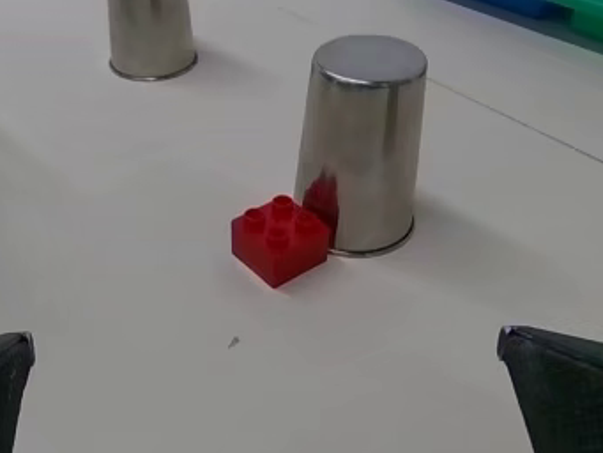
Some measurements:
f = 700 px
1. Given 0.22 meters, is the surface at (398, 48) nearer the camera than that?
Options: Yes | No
No
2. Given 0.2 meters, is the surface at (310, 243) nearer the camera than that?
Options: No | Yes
No
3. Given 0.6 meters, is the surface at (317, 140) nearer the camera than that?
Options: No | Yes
Yes
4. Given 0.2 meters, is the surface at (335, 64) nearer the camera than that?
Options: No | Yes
No
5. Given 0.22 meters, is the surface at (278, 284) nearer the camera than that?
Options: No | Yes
No
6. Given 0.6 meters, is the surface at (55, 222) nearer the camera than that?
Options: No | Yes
Yes
